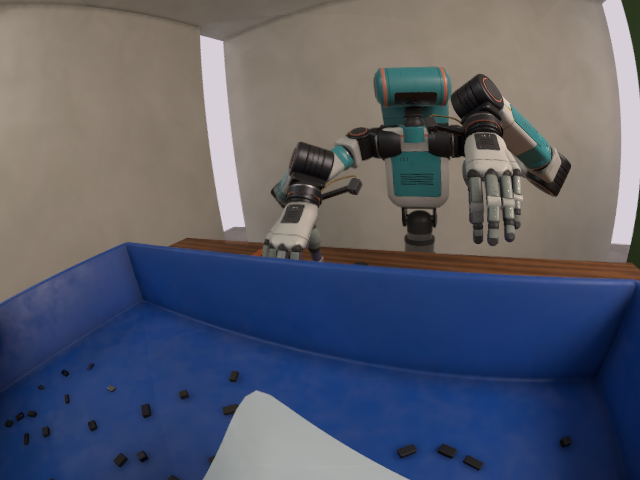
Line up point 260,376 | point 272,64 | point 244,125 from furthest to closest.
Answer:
point 244,125 > point 272,64 > point 260,376

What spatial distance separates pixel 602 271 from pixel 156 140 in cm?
242.4

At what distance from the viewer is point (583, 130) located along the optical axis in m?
1.363

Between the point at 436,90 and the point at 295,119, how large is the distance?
1748 mm

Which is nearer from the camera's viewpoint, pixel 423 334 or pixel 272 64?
pixel 423 334

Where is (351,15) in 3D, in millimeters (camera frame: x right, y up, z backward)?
(248, 1770, -1782)

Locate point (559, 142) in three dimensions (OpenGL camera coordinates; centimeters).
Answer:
(173.0, 70.4, -149.0)

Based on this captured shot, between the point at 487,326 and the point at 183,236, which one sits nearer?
the point at 487,326

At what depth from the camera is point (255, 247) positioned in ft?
3.222

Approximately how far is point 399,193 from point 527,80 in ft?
5.266

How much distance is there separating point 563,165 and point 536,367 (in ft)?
1.526

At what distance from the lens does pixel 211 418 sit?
1.004ft

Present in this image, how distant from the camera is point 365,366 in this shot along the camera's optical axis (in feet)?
1.267

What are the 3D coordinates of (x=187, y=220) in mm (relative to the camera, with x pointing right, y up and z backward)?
(-1036, 153, -2089)

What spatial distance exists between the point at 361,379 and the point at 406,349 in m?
0.075

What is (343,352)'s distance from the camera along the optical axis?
15.81 inches

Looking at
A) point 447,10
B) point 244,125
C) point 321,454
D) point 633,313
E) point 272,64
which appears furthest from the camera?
point 244,125

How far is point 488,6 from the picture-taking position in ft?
4.413

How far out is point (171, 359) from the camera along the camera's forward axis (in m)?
0.420

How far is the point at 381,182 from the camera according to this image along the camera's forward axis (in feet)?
7.175

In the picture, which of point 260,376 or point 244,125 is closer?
point 260,376

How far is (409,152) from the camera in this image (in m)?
0.892

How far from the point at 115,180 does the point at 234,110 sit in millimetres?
1417
